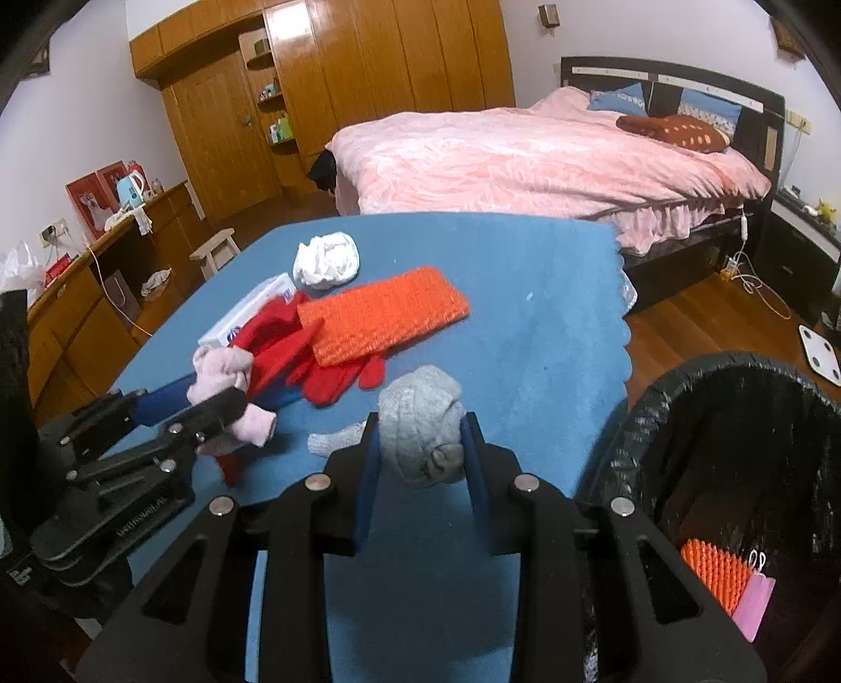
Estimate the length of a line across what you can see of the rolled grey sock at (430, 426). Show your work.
Physical size ≈ 2.9 cm
Opposite edges: (378, 426), (460, 426)
Size in pixels = 460 − 378 = 82 px
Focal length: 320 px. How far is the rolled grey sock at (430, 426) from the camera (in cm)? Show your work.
Depth = focal length × physical size ÷ size in pixels = 320 × 2.9 ÷ 82 = 11.3 cm
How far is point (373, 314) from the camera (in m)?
0.242
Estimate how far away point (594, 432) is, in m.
0.175
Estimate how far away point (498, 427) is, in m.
0.193
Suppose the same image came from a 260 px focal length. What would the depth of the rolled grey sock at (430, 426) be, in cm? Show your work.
Depth = focal length × physical size ÷ size in pixels = 260 × 2.9 ÷ 82 = 9.2 cm
